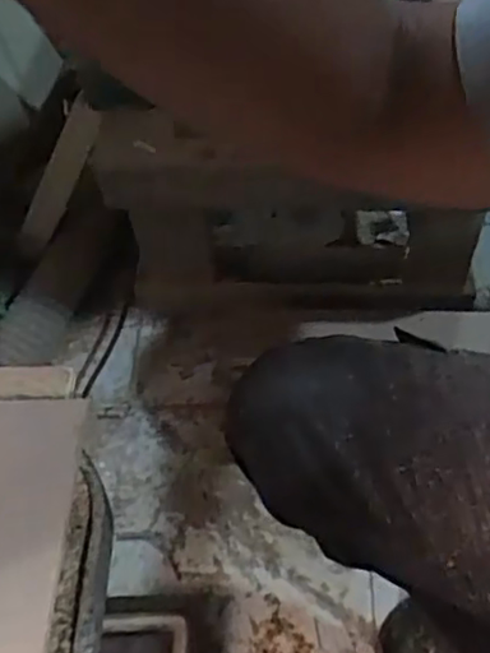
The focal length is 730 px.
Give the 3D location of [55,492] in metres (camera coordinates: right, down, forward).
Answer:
(-0.089, 0.077, 0.377)

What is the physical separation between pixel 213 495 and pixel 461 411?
0.464 metres

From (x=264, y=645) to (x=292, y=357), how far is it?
0.386 metres

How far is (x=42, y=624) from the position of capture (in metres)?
0.351

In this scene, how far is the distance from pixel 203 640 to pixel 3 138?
683 mm

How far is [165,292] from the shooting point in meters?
0.952

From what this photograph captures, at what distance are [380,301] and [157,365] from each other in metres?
0.309

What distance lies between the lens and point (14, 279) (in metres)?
1.064

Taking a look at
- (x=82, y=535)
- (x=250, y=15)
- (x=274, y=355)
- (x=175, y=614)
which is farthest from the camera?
(x=175, y=614)

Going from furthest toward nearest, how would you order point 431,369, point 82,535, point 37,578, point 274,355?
point 274,355 → point 431,369 → point 82,535 → point 37,578

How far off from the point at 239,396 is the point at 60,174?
0.460m

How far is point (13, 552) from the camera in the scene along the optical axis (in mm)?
364

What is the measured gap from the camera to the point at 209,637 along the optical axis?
840 mm

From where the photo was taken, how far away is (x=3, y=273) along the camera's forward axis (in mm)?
1054

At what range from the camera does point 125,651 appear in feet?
2.620

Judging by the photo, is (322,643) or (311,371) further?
(322,643)

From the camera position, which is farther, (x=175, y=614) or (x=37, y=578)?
(x=175, y=614)

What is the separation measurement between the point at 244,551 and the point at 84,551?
1.696 ft

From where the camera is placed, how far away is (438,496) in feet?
1.675

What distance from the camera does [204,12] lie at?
0.751 feet

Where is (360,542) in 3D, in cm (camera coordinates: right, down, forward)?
(8.8, 15.9, 56.2)

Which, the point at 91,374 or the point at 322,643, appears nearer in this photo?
the point at 322,643

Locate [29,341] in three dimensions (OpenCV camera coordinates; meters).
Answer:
(-0.275, 0.014, 1.003)
